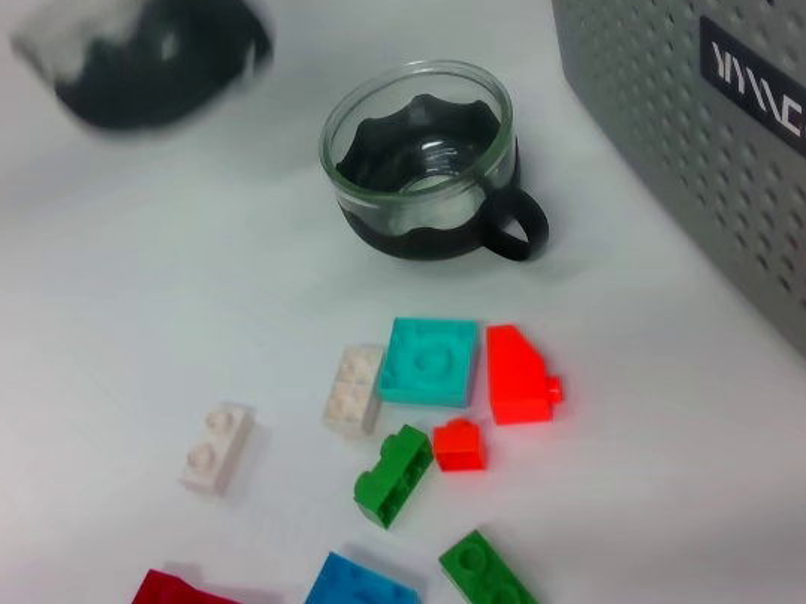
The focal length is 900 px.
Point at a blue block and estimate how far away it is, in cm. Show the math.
Position in the image: (429, 356)
Opposite edges: (385, 358), (473, 365)
Size in pixels = sqrt((473 - 385)^2 + (365 - 358)^2) = 88 px
True size ≈ 3.2 cm
Distance from the camera = focal length * true size / size in pixels = 900 * 3.2 / 88 = 32.7 cm
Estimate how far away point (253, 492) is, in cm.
32.2
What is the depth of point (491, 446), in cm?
30.7
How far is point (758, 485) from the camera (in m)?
0.274
